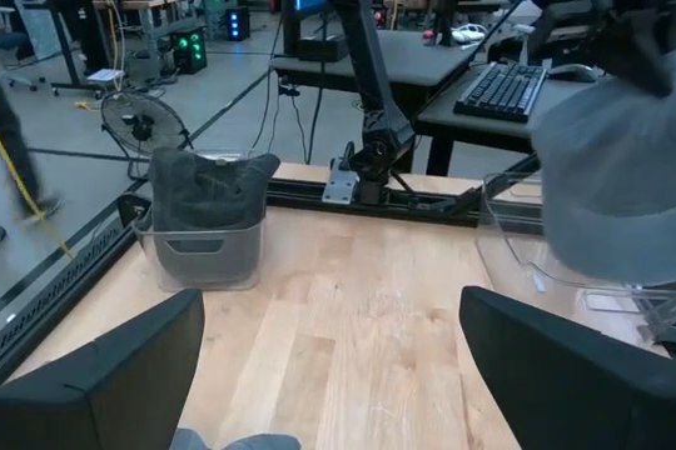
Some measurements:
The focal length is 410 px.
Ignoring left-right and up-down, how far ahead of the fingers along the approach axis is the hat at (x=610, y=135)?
Estimated 29.1 cm.
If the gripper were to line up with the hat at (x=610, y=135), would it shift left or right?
I'm going with right.
